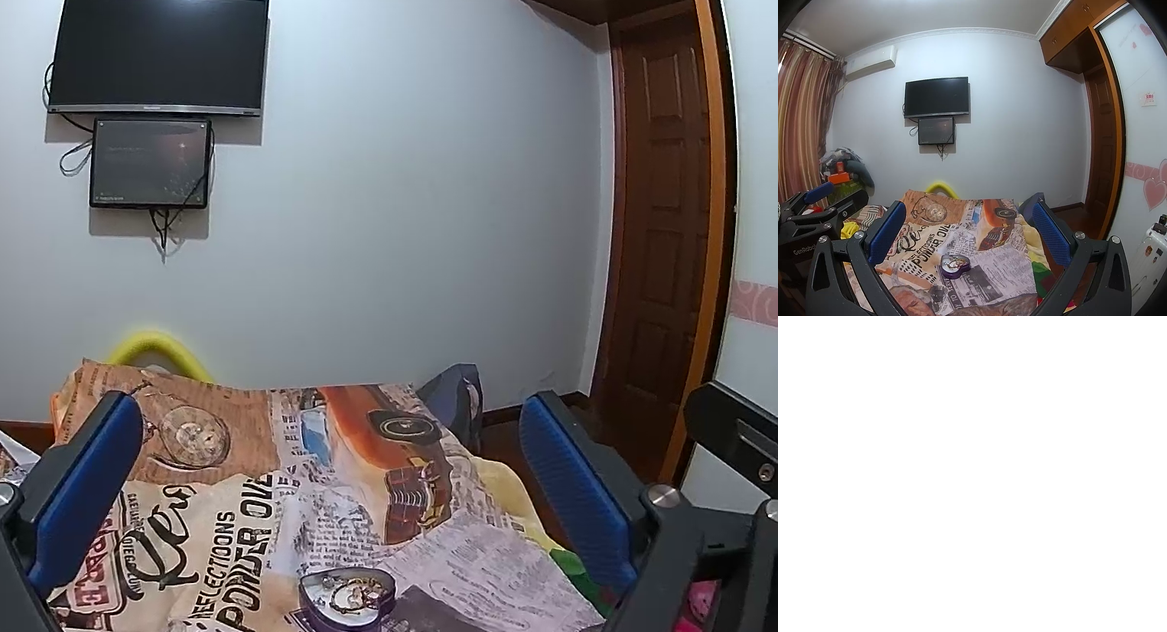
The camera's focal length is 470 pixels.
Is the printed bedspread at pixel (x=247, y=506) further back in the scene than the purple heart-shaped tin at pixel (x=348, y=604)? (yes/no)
yes
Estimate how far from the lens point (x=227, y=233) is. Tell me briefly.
Depth: 1.51 meters.
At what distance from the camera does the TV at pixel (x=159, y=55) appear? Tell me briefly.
The TV at pixel (x=159, y=55) sits about 1.21 meters away.
